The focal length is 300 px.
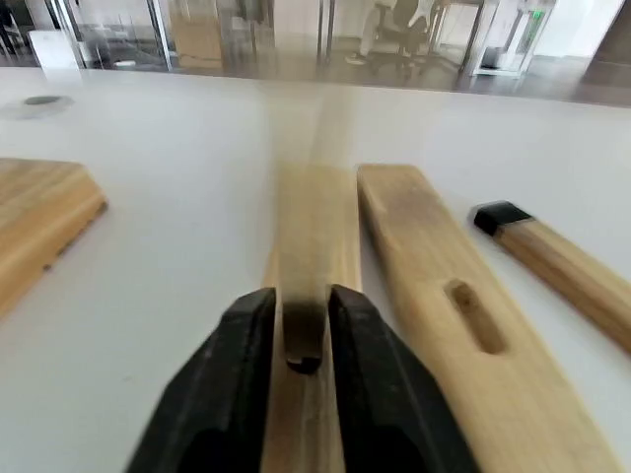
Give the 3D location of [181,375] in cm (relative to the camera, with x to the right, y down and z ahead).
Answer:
(-2.8, 2.5, 6.5)

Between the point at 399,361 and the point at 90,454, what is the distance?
10.7 cm

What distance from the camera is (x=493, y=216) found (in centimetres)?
18.0

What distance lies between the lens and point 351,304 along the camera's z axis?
0.082 meters

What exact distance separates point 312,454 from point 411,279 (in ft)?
0.253

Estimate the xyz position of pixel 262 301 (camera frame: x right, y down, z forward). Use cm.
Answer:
(-1.3, 1.1, 8.4)

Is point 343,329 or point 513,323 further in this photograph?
point 513,323

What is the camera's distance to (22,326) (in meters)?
0.133

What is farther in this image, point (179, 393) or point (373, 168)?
point (373, 168)

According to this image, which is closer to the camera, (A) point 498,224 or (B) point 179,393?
(B) point 179,393

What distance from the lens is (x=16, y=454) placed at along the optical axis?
0.094m

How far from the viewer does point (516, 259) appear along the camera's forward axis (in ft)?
0.577

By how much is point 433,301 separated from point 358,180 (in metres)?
0.101

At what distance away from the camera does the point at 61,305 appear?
144 mm

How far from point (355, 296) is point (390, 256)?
0.197 feet

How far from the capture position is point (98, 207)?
0.189m

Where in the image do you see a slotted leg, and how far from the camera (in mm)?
[433, 267], 134 mm

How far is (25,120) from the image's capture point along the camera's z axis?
30.8 centimetres
